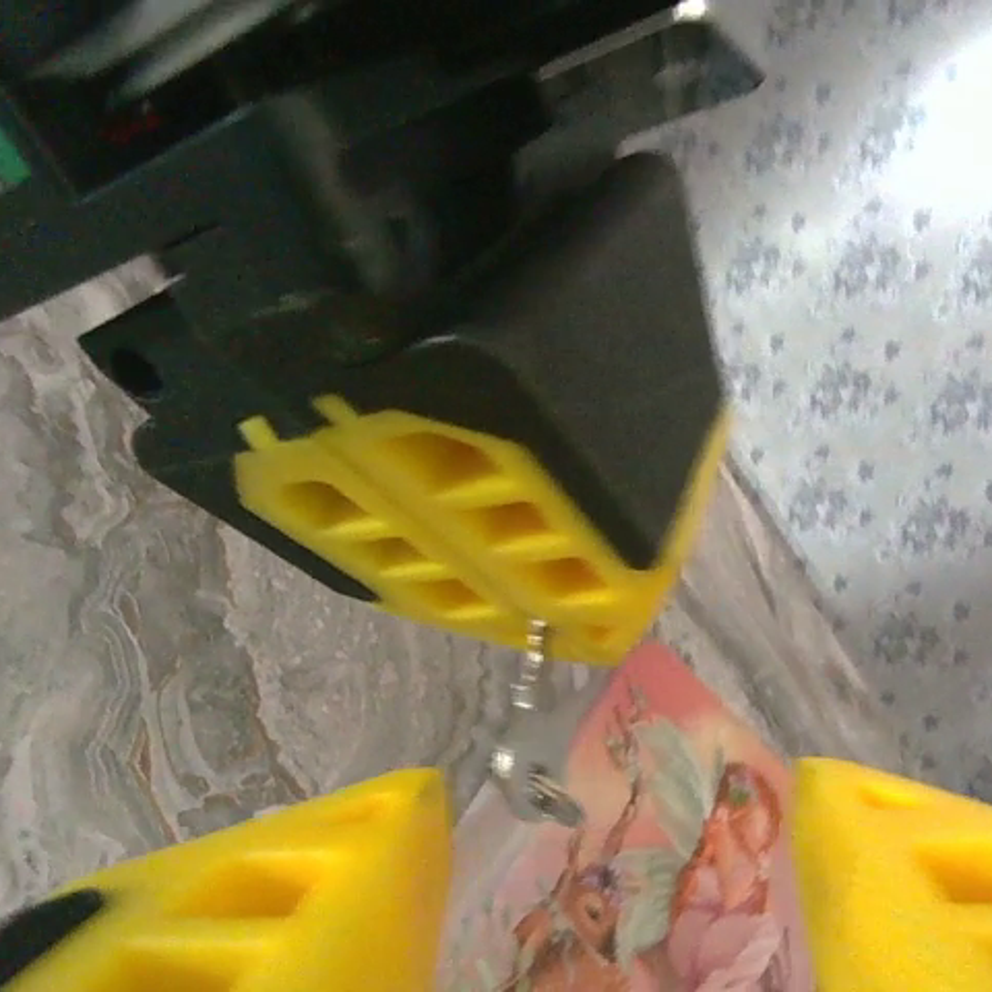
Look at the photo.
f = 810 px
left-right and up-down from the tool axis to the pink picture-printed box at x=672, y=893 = right by 1.9 centimeters / down by 15.6 centimeters
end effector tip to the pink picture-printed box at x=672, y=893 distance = 19.2 centimeters
